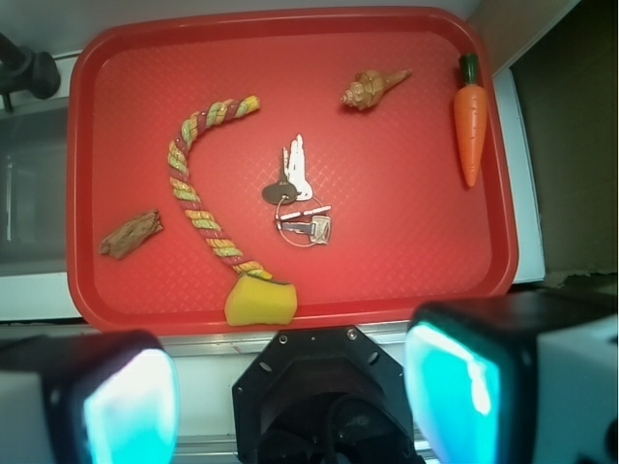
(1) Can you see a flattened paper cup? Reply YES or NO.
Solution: NO.
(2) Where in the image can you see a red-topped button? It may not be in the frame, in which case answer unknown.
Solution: unknown
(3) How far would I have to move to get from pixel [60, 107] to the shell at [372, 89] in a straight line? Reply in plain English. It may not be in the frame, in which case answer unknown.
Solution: Looks like 31.1 cm.
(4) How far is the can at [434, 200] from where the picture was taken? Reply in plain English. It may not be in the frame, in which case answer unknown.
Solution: unknown
